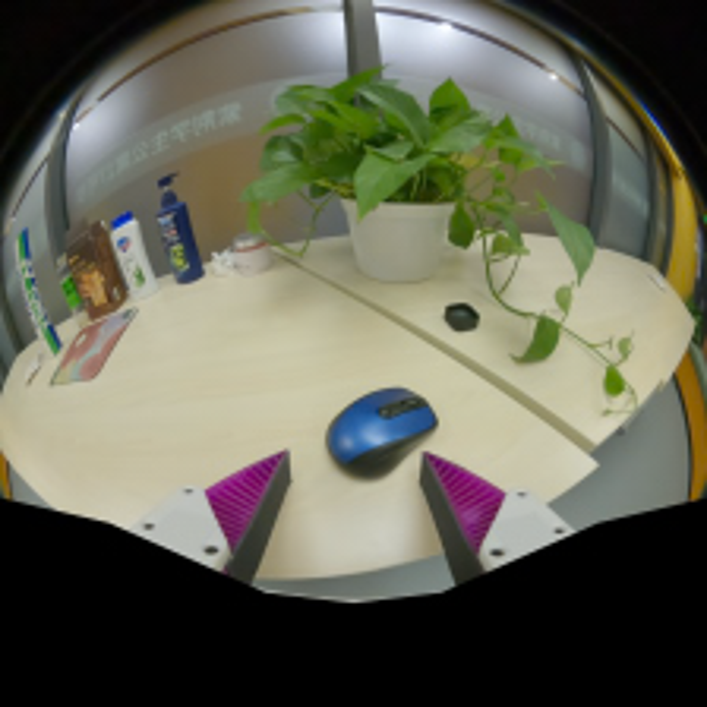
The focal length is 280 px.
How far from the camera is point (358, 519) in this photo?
0.17m

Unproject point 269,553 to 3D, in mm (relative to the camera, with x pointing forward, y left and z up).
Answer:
(152, 61, -145)

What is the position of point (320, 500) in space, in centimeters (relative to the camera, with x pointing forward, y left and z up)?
(18.7, 2.5, -11.2)

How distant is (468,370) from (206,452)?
0.905 feet

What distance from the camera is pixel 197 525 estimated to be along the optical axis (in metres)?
0.07

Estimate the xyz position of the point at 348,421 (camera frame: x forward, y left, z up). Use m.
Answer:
(0.200, 0.004, -0.051)

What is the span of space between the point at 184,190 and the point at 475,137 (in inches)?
25.70

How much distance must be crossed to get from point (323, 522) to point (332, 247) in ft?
1.68

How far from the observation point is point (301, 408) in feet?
0.83

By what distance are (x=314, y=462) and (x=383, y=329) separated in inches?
7.27

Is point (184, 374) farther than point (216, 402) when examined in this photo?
Yes

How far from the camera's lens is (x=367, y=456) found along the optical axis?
18.7 cm

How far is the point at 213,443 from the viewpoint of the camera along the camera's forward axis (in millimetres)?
224

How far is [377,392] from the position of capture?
0.750 ft

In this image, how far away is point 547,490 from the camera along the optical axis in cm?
16.7

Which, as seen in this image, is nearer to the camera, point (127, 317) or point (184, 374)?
point (184, 374)

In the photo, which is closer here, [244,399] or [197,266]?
[244,399]

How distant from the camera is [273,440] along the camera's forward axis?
228 millimetres

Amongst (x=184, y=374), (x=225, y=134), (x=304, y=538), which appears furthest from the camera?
(x=225, y=134)

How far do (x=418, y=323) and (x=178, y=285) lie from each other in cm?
49.3

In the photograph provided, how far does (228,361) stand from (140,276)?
37.7cm

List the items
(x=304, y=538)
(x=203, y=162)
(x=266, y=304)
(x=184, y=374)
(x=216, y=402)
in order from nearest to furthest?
(x=304, y=538) → (x=216, y=402) → (x=184, y=374) → (x=266, y=304) → (x=203, y=162)

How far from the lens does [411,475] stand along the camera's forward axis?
19.9 cm
